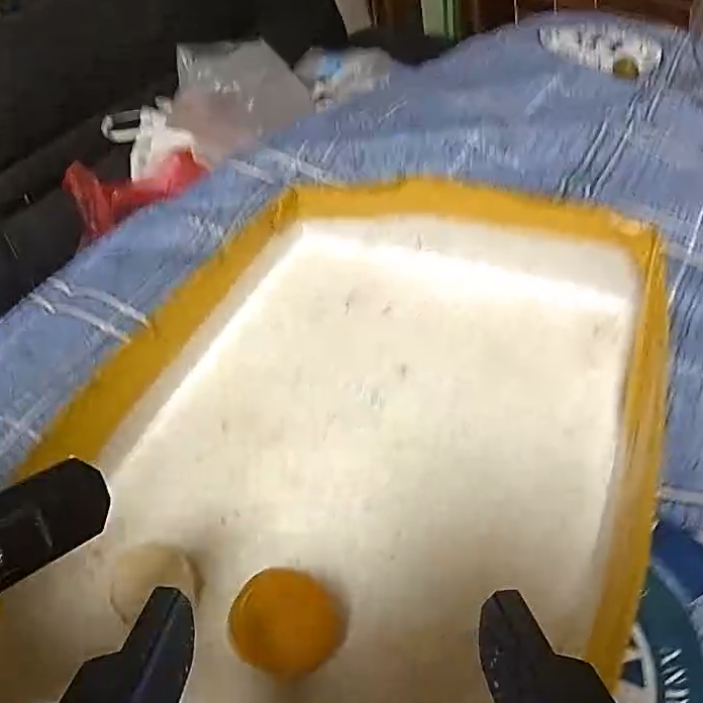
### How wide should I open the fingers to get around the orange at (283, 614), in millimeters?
34 mm

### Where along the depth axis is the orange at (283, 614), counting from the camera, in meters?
0.18 m

